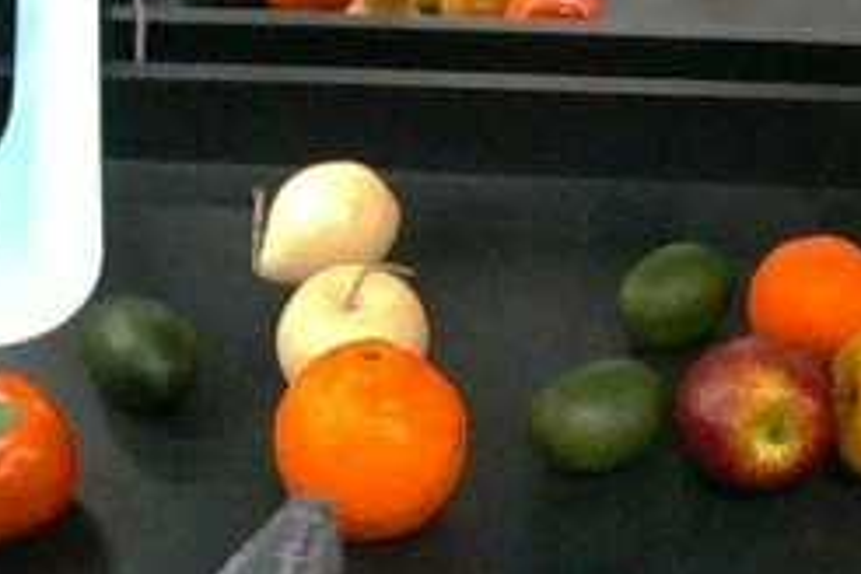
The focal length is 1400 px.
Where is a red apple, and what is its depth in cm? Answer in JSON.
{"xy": [754, 404], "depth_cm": 71.3}
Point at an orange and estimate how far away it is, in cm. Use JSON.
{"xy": [372, 428], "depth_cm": 67.0}
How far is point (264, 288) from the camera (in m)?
0.897
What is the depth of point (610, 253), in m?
0.930
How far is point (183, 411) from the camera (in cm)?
79.5
